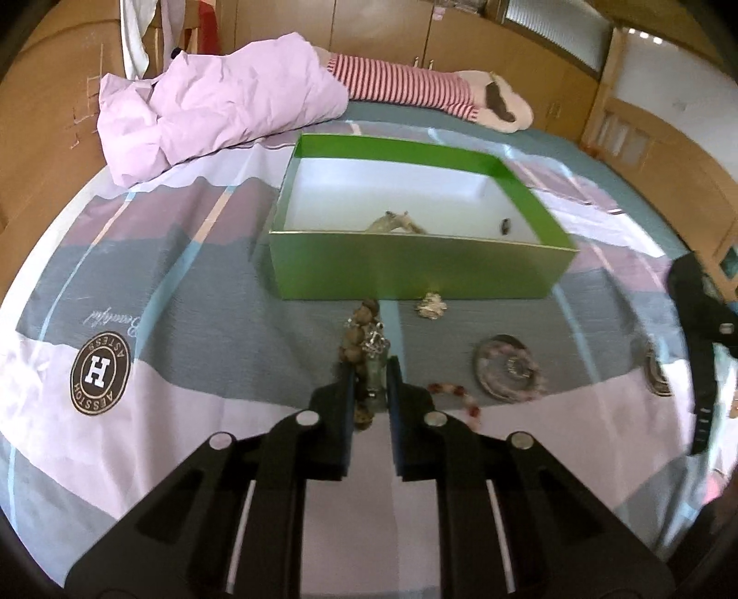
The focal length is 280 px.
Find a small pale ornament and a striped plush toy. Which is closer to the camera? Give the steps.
Small pale ornament: pixel (431, 306), depth ≈ 23.1 cm
Striped plush toy: pixel (415, 87), depth ≈ 75.8 cm
Compare the depths: 23.1 < 75.8
Closer: small pale ornament
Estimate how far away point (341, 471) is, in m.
0.064
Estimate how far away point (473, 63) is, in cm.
85.9
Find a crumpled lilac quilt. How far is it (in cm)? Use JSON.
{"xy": [217, 110], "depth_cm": 36.7}
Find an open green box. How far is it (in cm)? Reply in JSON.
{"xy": [415, 272], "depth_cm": 21.6}
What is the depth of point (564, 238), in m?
0.235
